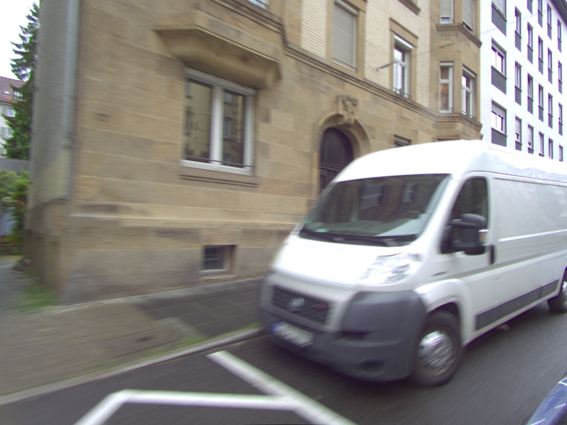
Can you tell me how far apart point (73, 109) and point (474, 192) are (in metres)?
6.29

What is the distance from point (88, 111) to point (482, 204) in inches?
230

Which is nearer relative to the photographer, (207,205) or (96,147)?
(96,147)

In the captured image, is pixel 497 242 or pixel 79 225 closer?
pixel 497 242

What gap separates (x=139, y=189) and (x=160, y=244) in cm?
100

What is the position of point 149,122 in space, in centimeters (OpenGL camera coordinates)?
(-239, 155, -629)

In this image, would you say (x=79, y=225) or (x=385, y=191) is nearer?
(x=385, y=191)

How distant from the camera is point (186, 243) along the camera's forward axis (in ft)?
21.7

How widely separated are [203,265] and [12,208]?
11.2 metres

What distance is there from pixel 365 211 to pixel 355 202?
20 cm

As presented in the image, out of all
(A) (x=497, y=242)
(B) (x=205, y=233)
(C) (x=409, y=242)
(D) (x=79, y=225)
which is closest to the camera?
(C) (x=409, y=242)

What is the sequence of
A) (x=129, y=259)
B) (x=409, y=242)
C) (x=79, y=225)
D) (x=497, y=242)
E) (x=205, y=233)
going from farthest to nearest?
(x=205, y=233), (x=129, y=259), (x=79, y=225), (x=497, y=242), (x=409, y=242)

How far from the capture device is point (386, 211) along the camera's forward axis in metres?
5.10

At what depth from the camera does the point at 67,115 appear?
598 cm

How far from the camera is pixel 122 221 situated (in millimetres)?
5944

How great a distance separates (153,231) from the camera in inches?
246

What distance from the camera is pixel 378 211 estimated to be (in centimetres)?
519

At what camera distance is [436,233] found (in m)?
3.19

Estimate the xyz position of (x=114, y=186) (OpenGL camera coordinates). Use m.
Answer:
(-2.82, 0.41, -5.92)

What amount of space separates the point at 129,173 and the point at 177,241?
4.72 feet

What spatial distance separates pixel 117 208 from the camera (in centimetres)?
592

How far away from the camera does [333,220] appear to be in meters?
5.02

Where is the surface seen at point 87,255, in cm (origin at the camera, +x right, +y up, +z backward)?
(-309, -65, -561)
